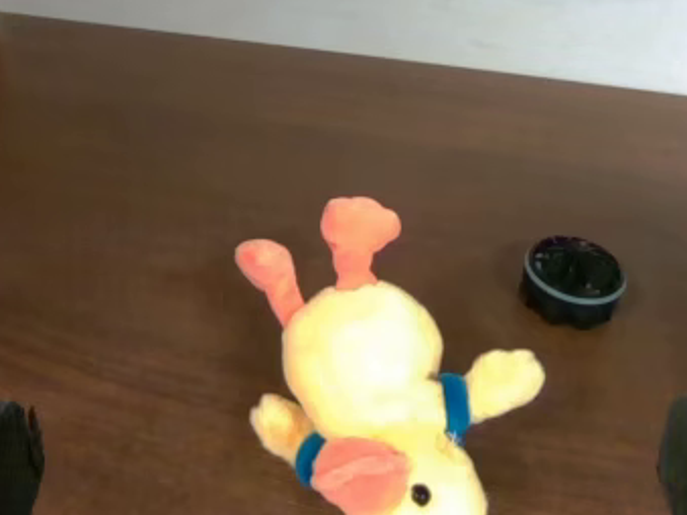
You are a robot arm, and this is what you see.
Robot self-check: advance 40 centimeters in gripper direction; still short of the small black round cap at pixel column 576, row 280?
No.

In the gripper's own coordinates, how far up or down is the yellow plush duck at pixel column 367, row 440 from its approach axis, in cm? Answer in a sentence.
The gripper's vertical error to the yellow plush duck at pixel column 367, row 440, expressed in its own frame, is 10.1 centimeters down.

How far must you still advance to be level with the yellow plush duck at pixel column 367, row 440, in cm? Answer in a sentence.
In the pointing direction, the distance still to close between the jaws and the yellow plush duck at pixel column 367, row 440 is 9.5 centimeters.

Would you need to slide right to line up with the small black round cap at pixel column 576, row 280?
Yes.

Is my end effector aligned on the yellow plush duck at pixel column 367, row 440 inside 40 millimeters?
No.

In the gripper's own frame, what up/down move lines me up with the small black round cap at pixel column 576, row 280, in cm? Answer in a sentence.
The up/down offset of the small black round cap at pixel column 576, row 280 from the tool axis, in the gripper's frame, is 12.3 centimeters down.

